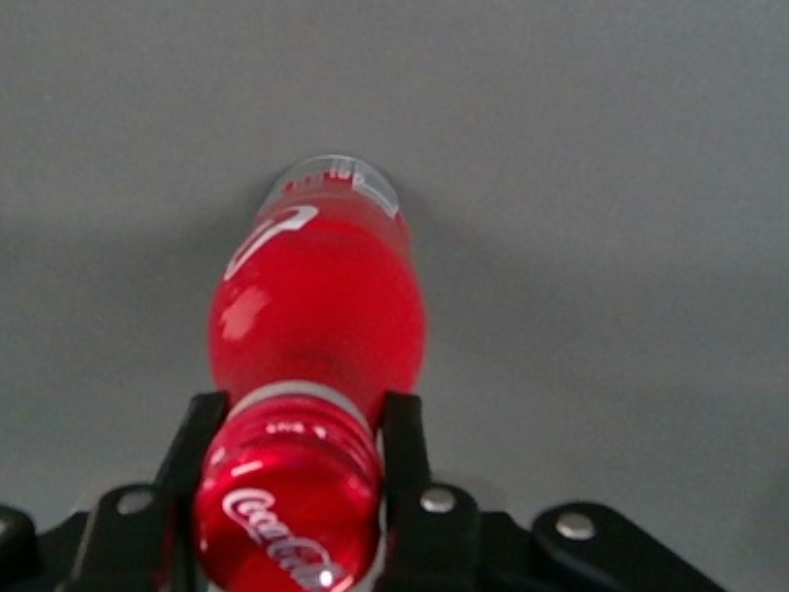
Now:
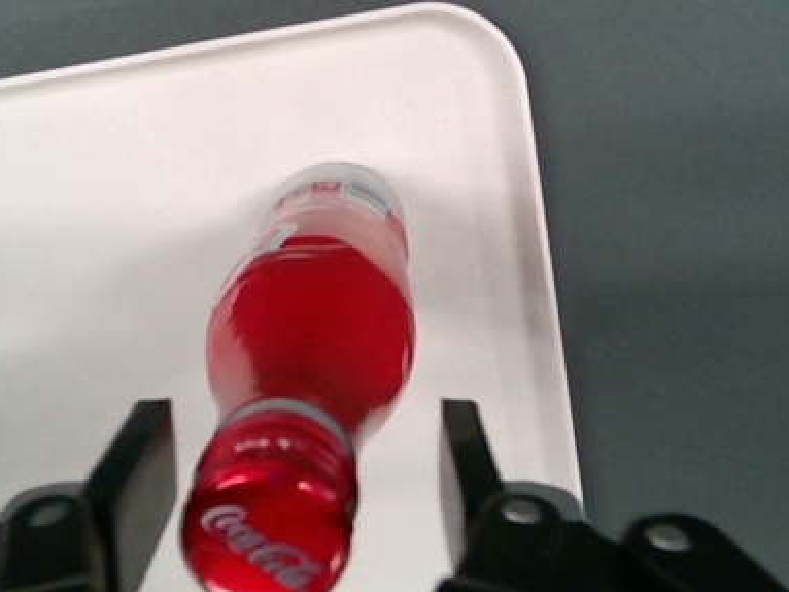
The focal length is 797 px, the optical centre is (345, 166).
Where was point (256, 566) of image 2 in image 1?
moved
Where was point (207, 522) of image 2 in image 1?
moved
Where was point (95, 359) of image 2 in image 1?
out of view
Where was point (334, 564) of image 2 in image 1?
moved
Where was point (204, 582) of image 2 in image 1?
moved
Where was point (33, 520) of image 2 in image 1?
on the gripper
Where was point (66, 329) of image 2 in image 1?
out of view
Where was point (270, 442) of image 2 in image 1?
moved
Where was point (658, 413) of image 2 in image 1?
[62, 31]
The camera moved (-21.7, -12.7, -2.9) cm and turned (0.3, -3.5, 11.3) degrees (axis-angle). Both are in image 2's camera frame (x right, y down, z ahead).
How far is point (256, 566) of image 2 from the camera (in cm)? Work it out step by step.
Same point in image 1: it moved, so can't triangulate
Depth ≈ 12.2 cm
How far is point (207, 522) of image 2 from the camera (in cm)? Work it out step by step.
Same point in image 1: it moved, so can't triangulate
Depth ≈ 12.2 cm
